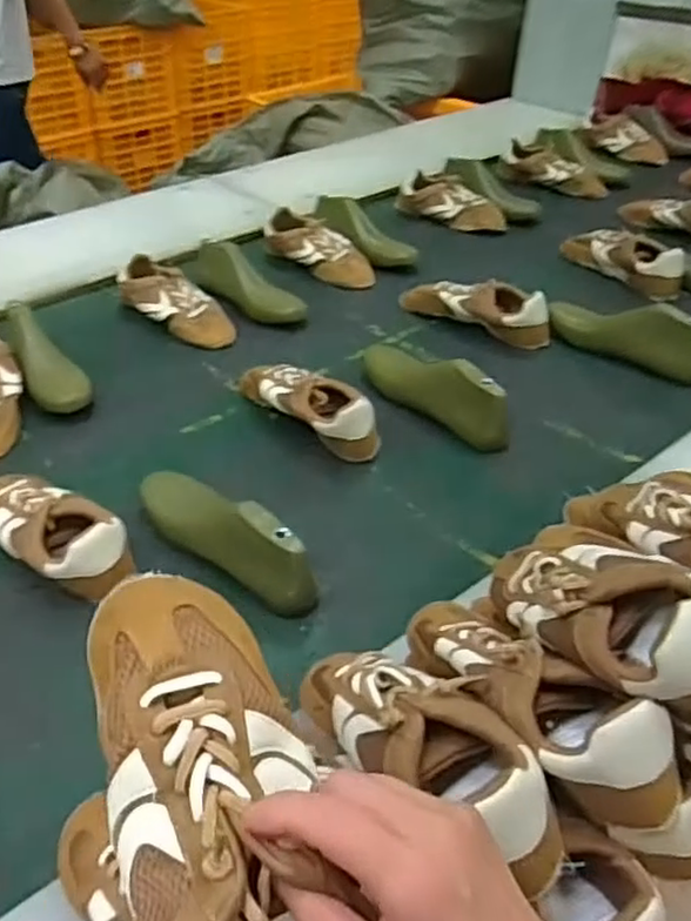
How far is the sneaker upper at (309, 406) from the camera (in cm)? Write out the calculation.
Edge pixels: (247, 370), (377, 454)
Real size ≈ 19.1 cm
Apparent size = √((377 - 247)² + (454 - 370)²) = 155 px
Focal length ≈ 780 px
Depth = focal length · real size / apparent size = 780 · 19.1 / 155 = 96.1 cm
